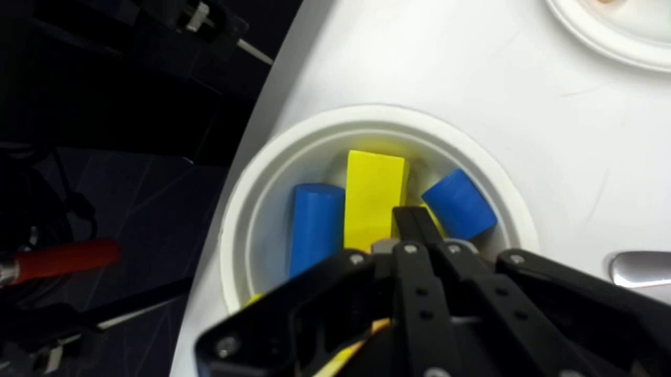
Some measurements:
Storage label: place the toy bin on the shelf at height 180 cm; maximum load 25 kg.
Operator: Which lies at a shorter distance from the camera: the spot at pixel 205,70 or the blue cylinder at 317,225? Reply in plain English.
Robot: The nearer one is the blue cylinder at 317,225.
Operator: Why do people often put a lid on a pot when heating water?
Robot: A lid keeps heat in, so the water boils sooner.
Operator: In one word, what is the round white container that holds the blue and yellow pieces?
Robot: Bowl
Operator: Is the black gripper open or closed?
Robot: The gripper looks closed, with its fingers together.
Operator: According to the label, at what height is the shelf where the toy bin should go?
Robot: 180 cm
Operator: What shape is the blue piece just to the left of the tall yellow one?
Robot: It is shaped like a cylinder.
